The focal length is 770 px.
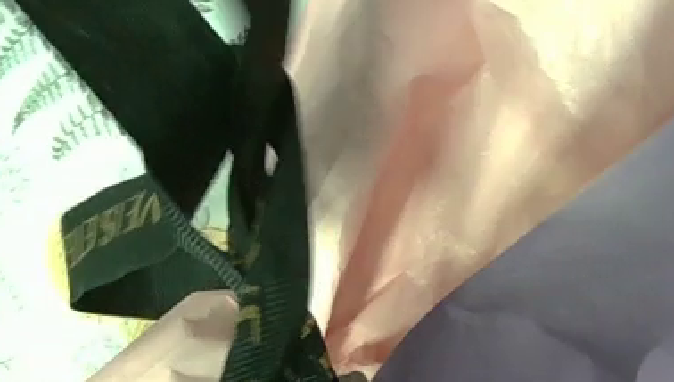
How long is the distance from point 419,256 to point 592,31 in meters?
0.069

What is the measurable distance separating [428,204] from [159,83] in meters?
0.100

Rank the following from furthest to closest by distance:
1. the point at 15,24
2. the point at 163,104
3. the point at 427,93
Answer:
the point at 15,24, the point at 427,93, the point at 163,104

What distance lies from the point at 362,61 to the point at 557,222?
0.068 meters

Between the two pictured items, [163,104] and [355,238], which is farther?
[355,238]

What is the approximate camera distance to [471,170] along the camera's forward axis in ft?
0.659

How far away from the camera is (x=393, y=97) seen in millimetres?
207

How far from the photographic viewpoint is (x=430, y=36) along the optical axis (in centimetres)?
20.4

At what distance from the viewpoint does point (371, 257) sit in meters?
0.208

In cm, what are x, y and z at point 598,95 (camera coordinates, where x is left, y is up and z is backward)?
(-6.2, 2.2, -18.7)

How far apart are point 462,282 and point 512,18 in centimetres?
6.6

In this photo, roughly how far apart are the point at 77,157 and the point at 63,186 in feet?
0.042

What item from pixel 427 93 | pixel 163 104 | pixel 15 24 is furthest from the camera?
pixel 15 24

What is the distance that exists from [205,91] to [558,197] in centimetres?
10.0

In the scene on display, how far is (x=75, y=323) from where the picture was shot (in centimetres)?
27.7

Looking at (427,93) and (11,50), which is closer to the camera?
(427,93)

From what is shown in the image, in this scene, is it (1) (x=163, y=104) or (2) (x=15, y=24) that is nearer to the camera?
(1) (x=163, y=104)

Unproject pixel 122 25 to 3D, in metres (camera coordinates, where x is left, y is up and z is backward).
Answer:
(0.032, 0.024, -0.119)

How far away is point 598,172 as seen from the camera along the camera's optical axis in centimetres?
18.7

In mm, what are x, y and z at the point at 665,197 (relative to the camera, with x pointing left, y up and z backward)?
(-71, -1, -167)

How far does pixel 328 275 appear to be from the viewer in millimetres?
205

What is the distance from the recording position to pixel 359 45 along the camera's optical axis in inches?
8.22

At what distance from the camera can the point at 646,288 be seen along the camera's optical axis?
6.72 inches
